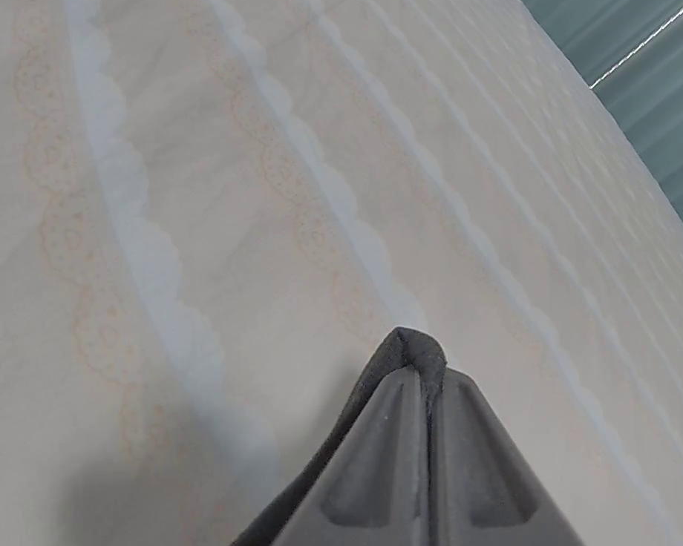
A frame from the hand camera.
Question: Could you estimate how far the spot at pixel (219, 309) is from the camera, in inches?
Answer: Approximately 4.7 in.

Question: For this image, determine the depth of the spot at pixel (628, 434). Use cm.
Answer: Around 19.9 cm.

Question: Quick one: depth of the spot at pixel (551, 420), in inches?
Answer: Roughly 6.7 in from the viewpoint.

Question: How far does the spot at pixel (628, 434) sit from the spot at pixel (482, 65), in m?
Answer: About 0.355 m apart.

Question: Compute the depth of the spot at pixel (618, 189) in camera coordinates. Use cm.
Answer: Depth: 43.7 cm.

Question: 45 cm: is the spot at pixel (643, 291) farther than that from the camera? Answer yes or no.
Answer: no

